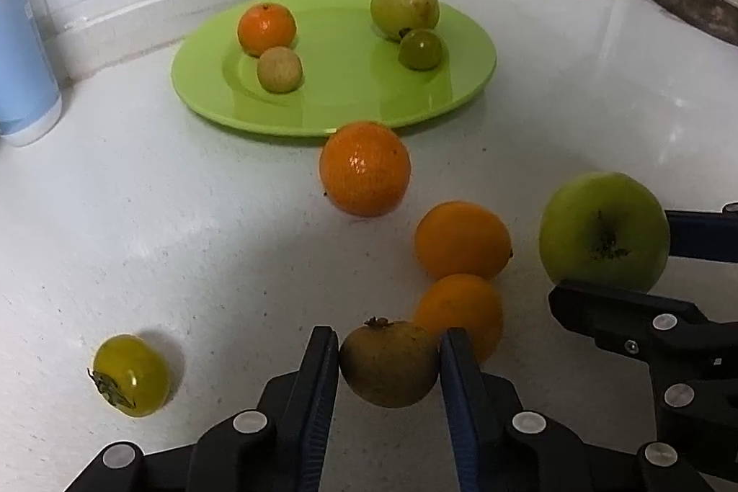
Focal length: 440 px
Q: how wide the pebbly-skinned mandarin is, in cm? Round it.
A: 4
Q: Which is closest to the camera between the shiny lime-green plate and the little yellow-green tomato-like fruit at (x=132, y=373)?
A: little yellow-green tomato-like fruit
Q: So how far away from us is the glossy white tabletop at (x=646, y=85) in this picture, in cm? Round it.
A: 31
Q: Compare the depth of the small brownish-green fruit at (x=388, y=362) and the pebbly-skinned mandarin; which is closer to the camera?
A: small brownish-green fruit
